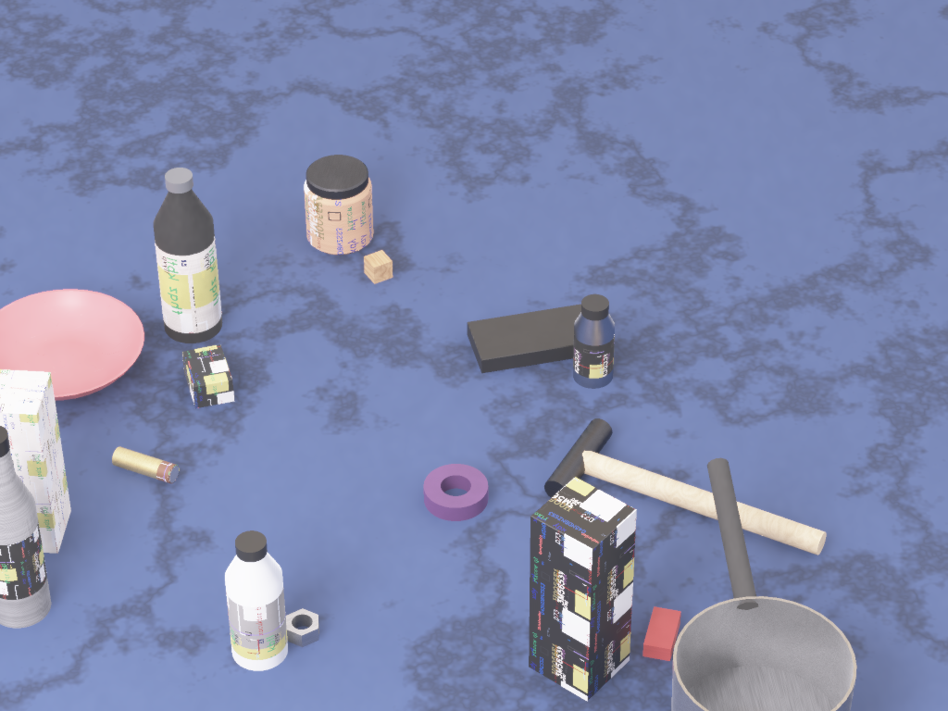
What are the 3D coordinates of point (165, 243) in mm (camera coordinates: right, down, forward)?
(-337, -122, 2805)

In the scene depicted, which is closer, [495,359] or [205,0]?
[495,359]

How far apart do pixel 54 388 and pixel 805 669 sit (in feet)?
2.938

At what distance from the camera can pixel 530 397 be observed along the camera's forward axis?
281.6cm

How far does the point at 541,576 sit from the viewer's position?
2417 millimetres

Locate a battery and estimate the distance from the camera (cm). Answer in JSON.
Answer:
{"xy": [145, 465], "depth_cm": 270.9}

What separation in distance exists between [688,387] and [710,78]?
607mm

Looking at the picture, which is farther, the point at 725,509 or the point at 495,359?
the point at 495,359

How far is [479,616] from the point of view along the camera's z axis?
2563 millimetres

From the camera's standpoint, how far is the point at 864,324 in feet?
9.543

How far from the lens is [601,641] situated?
244.3cm

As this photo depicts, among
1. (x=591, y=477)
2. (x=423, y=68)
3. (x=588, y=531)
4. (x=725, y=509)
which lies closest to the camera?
(x=588, y=531)

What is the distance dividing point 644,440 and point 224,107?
80.2 centimetres

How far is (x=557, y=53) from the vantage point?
3334mm

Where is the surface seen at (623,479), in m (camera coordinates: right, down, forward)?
(0.156, 0.129, 2.688)

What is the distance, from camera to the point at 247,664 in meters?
2.506

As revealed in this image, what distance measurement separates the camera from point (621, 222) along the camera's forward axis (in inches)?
120.33

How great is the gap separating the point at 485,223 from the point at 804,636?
0.794 metres
